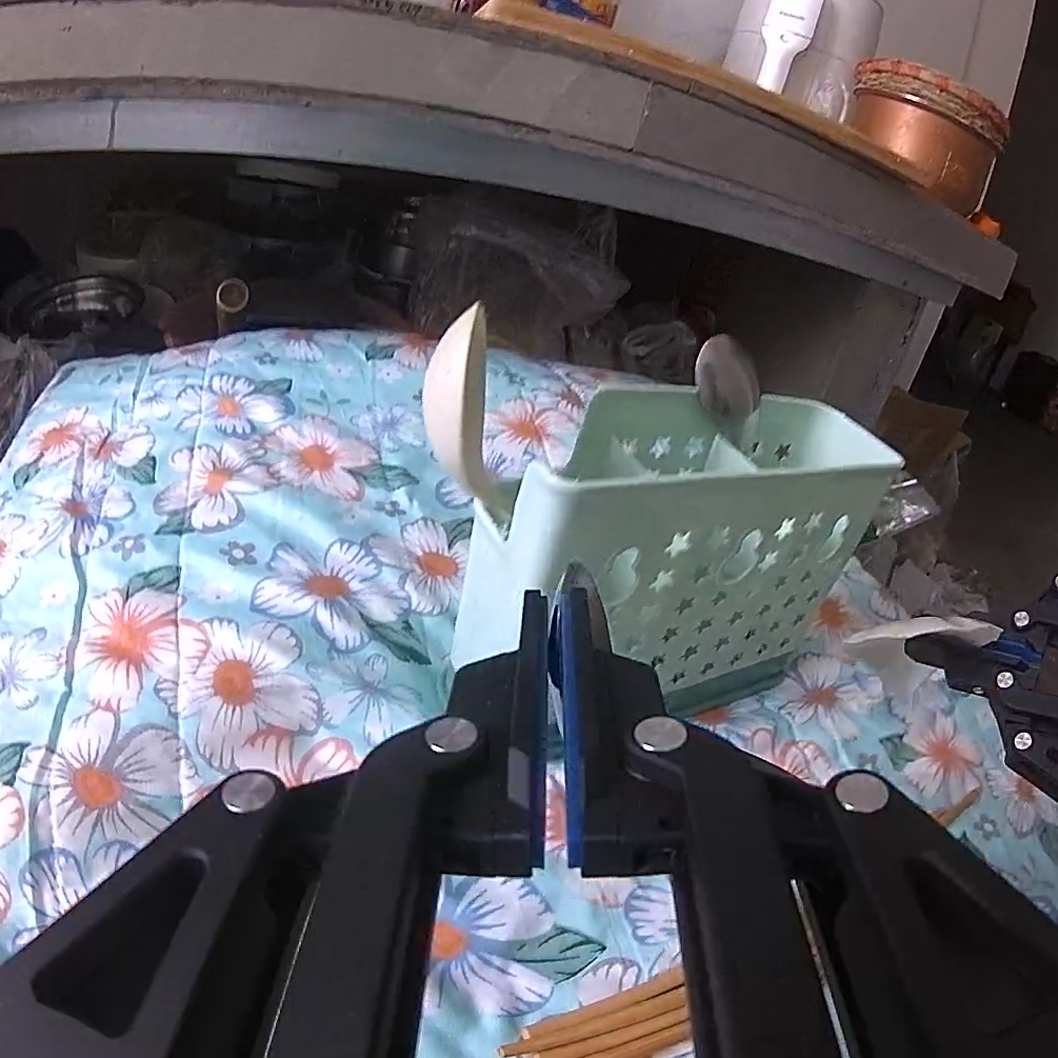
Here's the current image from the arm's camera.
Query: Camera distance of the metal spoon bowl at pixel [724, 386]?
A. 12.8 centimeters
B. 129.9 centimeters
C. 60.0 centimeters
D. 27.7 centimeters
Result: D
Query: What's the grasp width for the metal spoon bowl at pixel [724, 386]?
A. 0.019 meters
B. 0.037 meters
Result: B
